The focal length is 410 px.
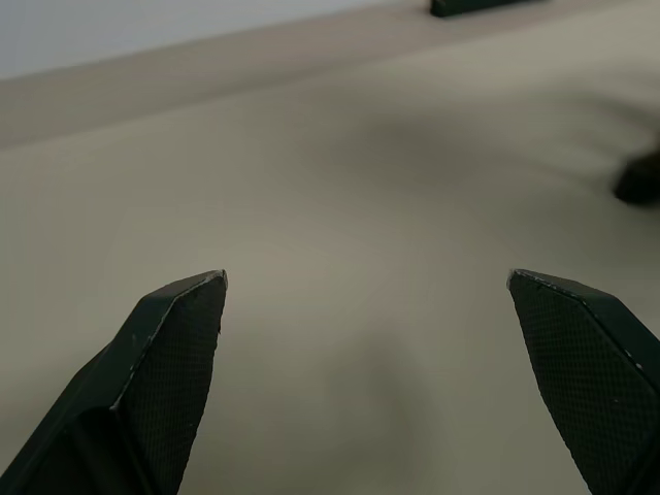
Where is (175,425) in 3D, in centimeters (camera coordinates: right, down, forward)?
(-2.7, 3.0, 6.9)

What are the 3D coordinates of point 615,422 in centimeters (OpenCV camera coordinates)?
(4.6, 2.8, 6.5)

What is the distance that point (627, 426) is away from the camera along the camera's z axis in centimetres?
6.2

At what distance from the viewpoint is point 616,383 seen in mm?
65

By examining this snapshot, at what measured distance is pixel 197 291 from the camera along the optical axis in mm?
84

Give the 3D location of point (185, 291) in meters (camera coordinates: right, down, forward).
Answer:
(-0.028, 0.008, 0.078)

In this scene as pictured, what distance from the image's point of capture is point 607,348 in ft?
0.218

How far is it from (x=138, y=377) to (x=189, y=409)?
19 mm

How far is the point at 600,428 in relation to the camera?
2.69 inches

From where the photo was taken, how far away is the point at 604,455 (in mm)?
67

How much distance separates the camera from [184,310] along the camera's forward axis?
0.250 feet

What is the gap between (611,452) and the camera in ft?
0.216

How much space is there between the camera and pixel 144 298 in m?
0.076

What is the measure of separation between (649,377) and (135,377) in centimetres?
7.5
